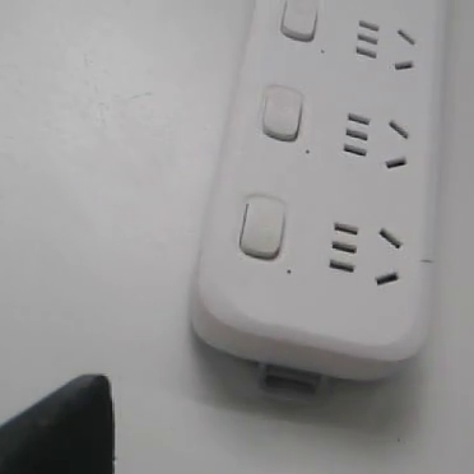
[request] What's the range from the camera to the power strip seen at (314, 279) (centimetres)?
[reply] 17.9 centimetres from the camera.
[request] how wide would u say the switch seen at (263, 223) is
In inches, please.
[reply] 0.5 inches wide.
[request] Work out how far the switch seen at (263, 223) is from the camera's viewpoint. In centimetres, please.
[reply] Somewhere near 18.3 centimetres.
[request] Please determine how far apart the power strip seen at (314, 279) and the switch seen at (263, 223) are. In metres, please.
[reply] The distance is about 0.023 metres.
